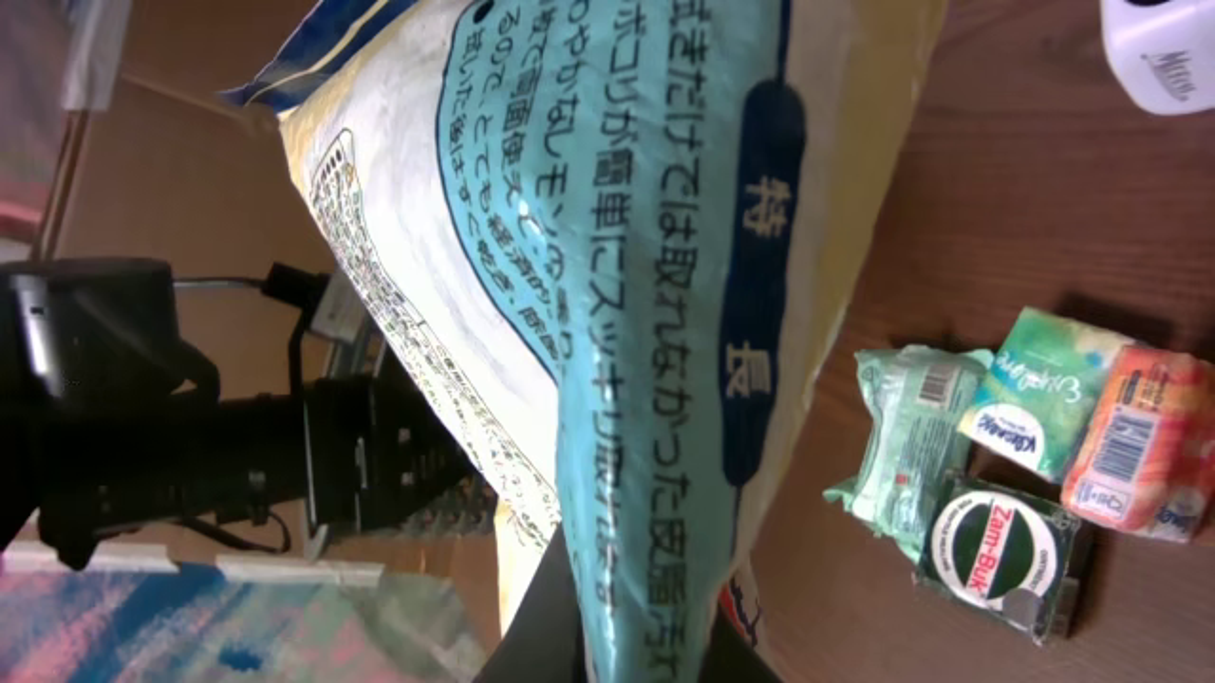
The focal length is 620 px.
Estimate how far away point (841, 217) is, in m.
0.074
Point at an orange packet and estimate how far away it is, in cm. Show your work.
Pixel: (1141, 477)
Endpoints: (1121, 531), (1190, 358)
Size in pixels = sqrt((1190 - 1121)**2 + (531 - 358)**2) = 186 px
True size ~ 7.2 cm
Depth = focal length * true size / size in pixels = 620 * 7.2 / 186 = 24.0 cm
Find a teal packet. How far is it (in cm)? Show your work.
Pixel: (917, 380)
Endpoints: (879, 534), (926, 348)
Size in pixels = sqrt((926 - 879)**2 + (534 - 348)**2) = 192 px
True size ~ 11.0 cm
Depth = focal length * true size / size in pixels = 620 * 11.0 / 192 = 35.5 cm
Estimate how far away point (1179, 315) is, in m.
0.281
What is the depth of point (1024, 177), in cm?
35.6
